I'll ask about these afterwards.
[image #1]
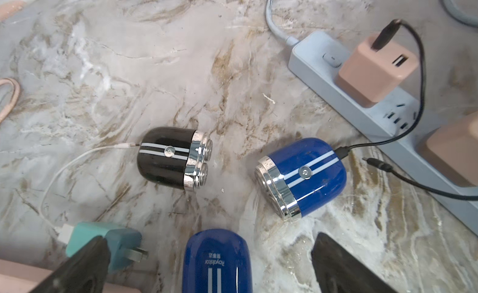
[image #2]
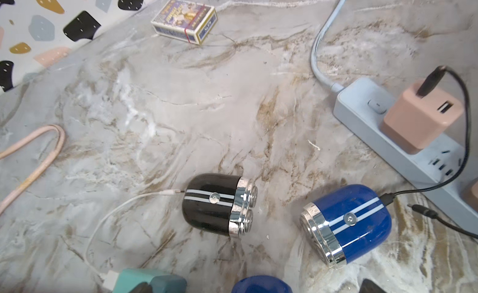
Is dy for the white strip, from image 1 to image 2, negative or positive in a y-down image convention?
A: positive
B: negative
A

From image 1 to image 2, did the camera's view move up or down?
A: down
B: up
B

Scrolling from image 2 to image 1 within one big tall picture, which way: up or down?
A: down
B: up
A

